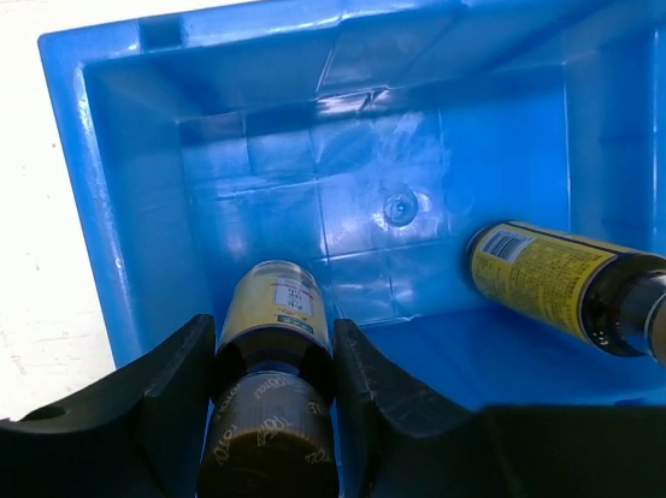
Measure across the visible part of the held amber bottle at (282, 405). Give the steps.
Actual span ≈ 2.9 cm
Edge pixels: (213, 405), (330, 405)
Apparent span = 330 − 213 = 117 px
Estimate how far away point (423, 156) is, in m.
0.251
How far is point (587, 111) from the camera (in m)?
0.234
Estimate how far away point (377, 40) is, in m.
0.156
